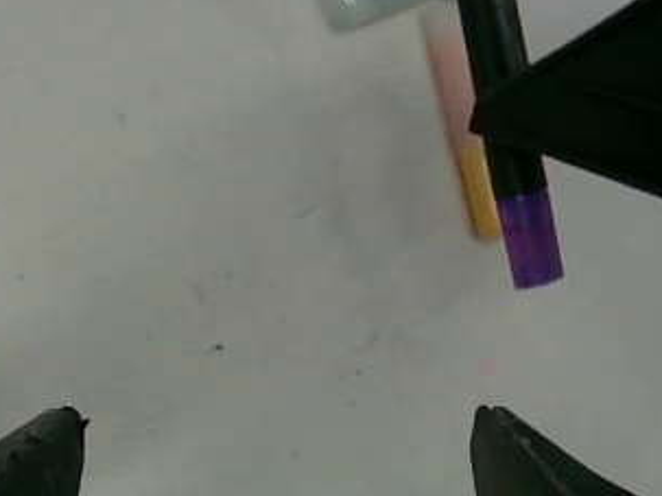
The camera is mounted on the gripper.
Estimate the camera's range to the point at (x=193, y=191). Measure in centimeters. ~30.6 cm.
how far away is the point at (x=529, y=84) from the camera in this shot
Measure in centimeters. ~27.5 cm.
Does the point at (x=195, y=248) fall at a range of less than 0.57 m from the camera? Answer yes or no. Yes.
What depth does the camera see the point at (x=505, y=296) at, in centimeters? ~41.3 cm.
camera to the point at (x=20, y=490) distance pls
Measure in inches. ~4.5 in.
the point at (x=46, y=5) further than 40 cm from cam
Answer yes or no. No.
